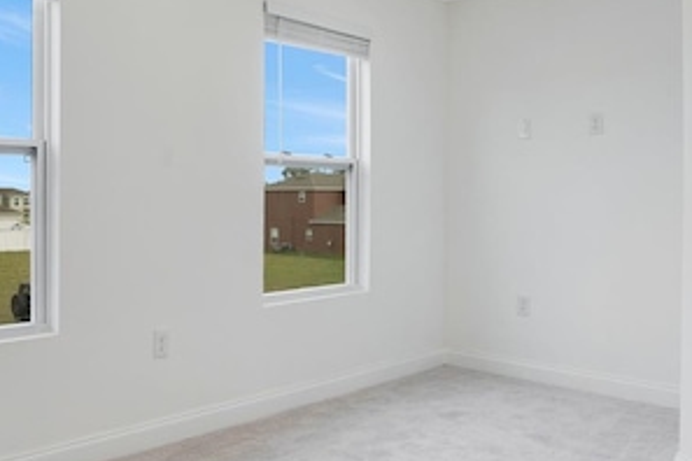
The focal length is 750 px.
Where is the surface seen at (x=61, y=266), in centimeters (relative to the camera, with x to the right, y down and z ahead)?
(-114, 15, 289)

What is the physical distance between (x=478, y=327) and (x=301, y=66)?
2098mm

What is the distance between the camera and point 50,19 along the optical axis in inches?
114

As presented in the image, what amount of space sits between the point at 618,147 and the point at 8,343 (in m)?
3.46

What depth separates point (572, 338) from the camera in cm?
477

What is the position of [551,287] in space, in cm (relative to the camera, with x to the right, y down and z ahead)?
(119, 34, 483)

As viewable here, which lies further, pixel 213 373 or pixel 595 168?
pixel 595 168

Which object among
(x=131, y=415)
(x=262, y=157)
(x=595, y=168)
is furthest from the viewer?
(x=595, y=168)

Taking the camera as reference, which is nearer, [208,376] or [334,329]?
[208,376]

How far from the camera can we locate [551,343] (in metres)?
4.85

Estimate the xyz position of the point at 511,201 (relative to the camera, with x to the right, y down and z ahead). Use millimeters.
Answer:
(997, -188, 4947)

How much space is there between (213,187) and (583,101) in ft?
7.72

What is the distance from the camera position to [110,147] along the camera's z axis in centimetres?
306

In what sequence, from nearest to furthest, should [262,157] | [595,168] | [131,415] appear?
[131,415] < [262,157] < [595,168]

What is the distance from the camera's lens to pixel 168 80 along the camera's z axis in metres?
3.29

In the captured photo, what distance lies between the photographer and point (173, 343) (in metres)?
3.38

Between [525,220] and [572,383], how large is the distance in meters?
1.00

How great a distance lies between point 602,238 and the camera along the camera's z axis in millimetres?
4637

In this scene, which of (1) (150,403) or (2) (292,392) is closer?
(1) (150,403)

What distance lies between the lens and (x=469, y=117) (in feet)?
16.8

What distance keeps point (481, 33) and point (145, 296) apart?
116 inches

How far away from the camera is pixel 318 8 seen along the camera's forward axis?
4.12 metres

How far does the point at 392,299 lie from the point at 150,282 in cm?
189
